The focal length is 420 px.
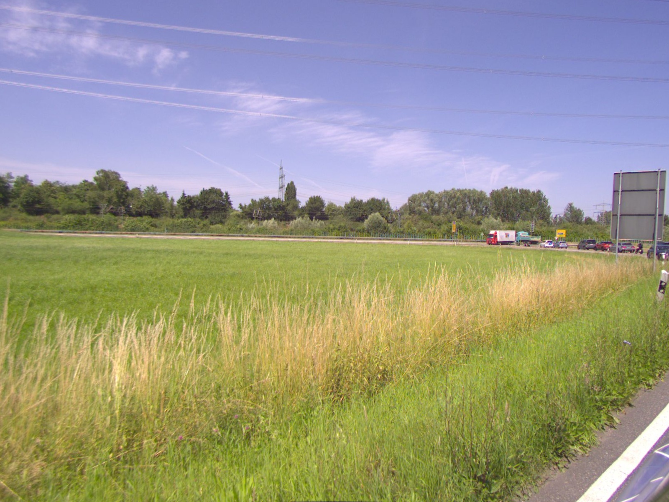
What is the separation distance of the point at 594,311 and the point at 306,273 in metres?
19.2

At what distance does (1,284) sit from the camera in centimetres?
1780

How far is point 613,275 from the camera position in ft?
38.1

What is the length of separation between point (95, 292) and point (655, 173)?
935 inches

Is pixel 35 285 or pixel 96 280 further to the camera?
pixel 96 280

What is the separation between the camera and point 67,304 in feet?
46.4

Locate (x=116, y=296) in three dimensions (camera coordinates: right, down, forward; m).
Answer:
(-8.24, 1.65, 15.69)

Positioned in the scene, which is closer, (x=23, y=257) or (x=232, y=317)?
(x=232, y=317)

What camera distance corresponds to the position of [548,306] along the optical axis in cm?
786

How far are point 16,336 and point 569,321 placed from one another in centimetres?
1256

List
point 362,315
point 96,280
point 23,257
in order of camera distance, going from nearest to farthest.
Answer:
point 362,315
point 96,280
point 23,257

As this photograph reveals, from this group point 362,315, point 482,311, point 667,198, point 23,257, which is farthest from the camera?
point 23,257

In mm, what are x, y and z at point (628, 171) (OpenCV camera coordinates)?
(12543, -3258, 17681)

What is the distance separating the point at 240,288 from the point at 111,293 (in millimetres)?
5189

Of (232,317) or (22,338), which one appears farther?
(232,317)

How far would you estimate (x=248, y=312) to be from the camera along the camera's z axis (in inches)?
547

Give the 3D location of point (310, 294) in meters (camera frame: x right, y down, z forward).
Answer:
(-1.01, 1.76, 17.58)

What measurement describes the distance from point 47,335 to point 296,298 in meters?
8.73

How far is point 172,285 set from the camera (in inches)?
761

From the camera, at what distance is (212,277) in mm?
22206

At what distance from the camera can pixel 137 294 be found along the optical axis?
53.7 ft

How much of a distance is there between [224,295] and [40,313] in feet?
19.8

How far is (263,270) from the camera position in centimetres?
2514
